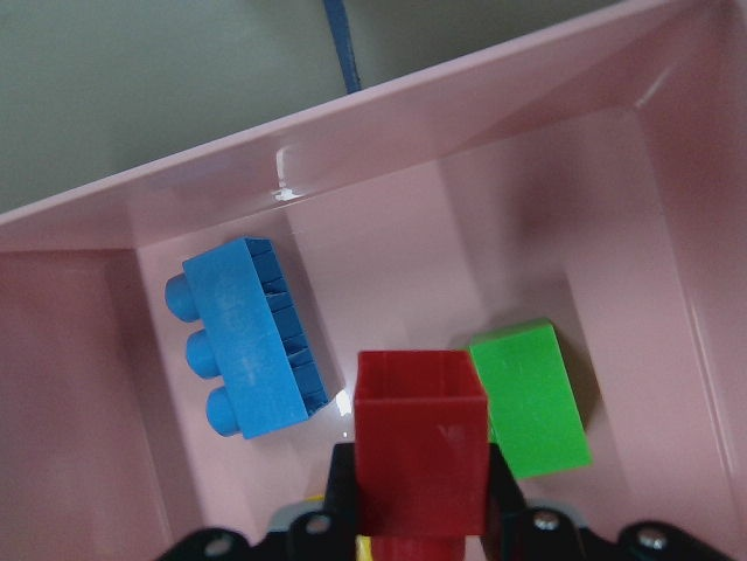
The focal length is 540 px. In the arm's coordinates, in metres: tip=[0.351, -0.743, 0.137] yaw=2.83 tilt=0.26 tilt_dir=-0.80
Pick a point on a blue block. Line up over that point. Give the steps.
Blue block: at (231, 286)
Spot straight below the gripper: (415, 476)
Gap right in the image ≈ -0.105 m
Gap up in the image ≈ 0.056 m
Image right, in the arm's axes = (cos(yaw), sin(yaw)) = (cos(2.83), sin(2.83)) = (-0.952, 0.307)
Image up, in the arm's axes = (-sin(yaw), cos(yaw)) = (-0.307, -0.952)
Move = gap right × image right + gap up × image up = -0.105 × (-0.952, 0.307) + 0.056 × (-0.307, -0.952) = (0.083, -0.086) m
Target = tip + move = (0.351, -0.743) + (0.083, -0.086) = (0.434, -0.829) m
Length of the move = √(0.083² + (-0.086)²) = 0.120 m
Lined up to begin with (within 0.02 m)? 0.120 ≥ 0.02, so no
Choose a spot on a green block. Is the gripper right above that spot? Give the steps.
Green block: at (535, 421)
Spot straight below the gripper: (415, 476)
Gap right in the image ≈ 0.039 m
Gap up in the image ≈ -0.005 m (as if seen from straight overhead; perspective puts the point's pixel above the landing spot)
Image right, in the arm's axes = (cos(yaw), sin(yaw)) = (cos(2.83), sin(2.83)) = (-0.952, 0.307)
Image up, in the arm's axes = (-sin(yaw), cos(yaw)) = (-0.307, -0.952)
Move = gap right × image right + gap up × image up = 0.039 × (-0.952, 0.307) + (-0.005) × (-0.307, -0.952) = (-0.036, 0.017) m
Target = tip + move = (0.351, -0.743) + (-0.036, 0.017) = (0.315, -0.726) m
Length of the move = √((-0.036)² + 0.017²) = 0.040 m
Lined up (within 0.02 m)? 0.040 ≥ 0.02, so no
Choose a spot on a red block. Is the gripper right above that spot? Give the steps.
Red block: at (421, 402)
Spot straight below the gripper: (415, 476)
Gap right in the image ≈ 0.007 m
Gap up in the image ≈ 0.028 m
Image right, in the arm's axes = (cos(yaw), sin(yaw)) = (cos(2.83), sin(2.83)) = (-0.952, 0.307)
Image up, in the arm's axes = (-sin(yaw), cos(yaw)) = (-0.307, -0.952)
Move = gap right × image right + gap up × image up = 0.007 × (-0.952, 0.307) + 0.028 × (-0.307, -0.952) = (-0.015, -0.025) m
Target = tip + move = (0.351, -0.743) + (-0.015, -0.025) = (0.336, -0.768) m
Length of the move = √((-0.015)² + (-0.025)²) = 0.029 m
Lined up (within 0.02 m)? 0.029 ≥ 0.02, so no
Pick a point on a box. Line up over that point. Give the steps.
Box: at (553, 174)
Spot straight below the gripper: (415, 476)
Gap right in the image ≈ 0.050 m
Gap up in the image ≈ 0.109 m
Image right, in the arm's axes = (cos(yaw), sin(yaw)) = (cos(2.83), sin(2.83)) = (-0.952, 0.307)
Image up, in the arm's axes = (-sin(yaw), cos(yaw)) = (-0.307, -0.952)
Move = gap right × image right + gap up × image up = 0.050 × (-0.952, 0.307) + 0.109 × (-0.307, -0.952) = (-0.081, -0.088) m
Target = tip + move = (0.351, -0.743) + (-0.081, -0.088) = (0.270, -0.831) m
Length of the move = √((-0.081)² + (-0.088)²) = 0.120 m
Lined up to begin with (within 0.02 m)? 0.120 ≥ 0.02, so no
